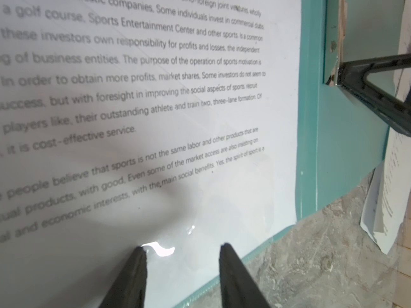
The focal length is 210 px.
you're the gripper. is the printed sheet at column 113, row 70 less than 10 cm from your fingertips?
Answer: Yes
